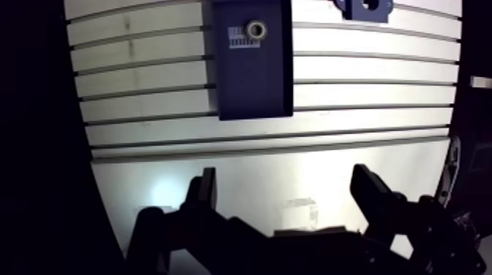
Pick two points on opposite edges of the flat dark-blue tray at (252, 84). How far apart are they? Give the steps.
Actual span ≈ 12.7 cm
Edges: (215, 60), (292, 58)
Span in the image = √((292 - 215)² + (60 - 58)²) = 77 px
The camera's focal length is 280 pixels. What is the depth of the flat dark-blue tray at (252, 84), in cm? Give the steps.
Depth = focal length · actual span / span in the image = 280 · 12.7 / 77 = 46.2 cm
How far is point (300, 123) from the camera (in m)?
0.507
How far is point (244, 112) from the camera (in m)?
0.489
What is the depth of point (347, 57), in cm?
46.0
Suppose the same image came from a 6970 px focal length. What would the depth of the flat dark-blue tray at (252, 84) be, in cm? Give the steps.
Depth = focal length · actual span / span in the image = 6970 · 12.7 / 77 = 1149.6 cm
